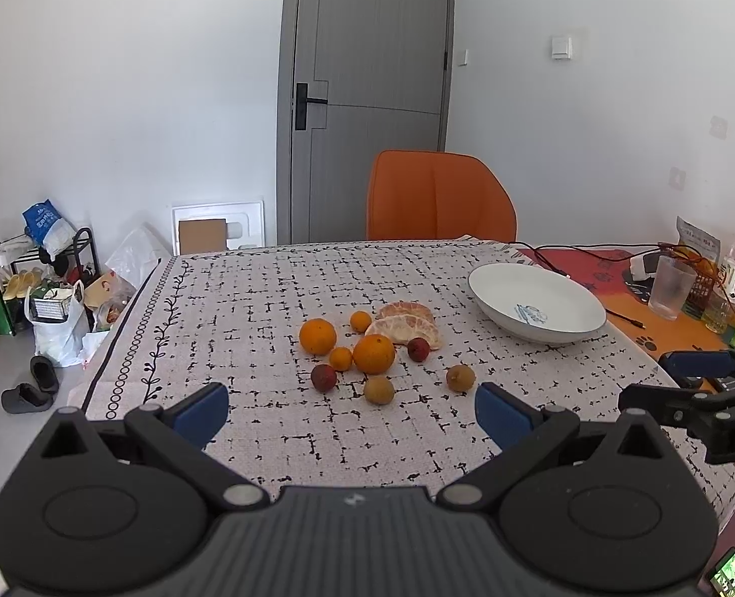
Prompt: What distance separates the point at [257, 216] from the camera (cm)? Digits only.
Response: 175.8

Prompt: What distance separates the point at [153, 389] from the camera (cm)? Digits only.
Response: 31.2

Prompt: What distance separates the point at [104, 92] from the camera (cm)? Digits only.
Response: 124.8

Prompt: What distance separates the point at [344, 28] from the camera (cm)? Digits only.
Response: 145.9

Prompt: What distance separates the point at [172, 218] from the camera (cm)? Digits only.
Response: 164.5

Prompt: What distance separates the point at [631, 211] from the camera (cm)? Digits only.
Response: 87.8

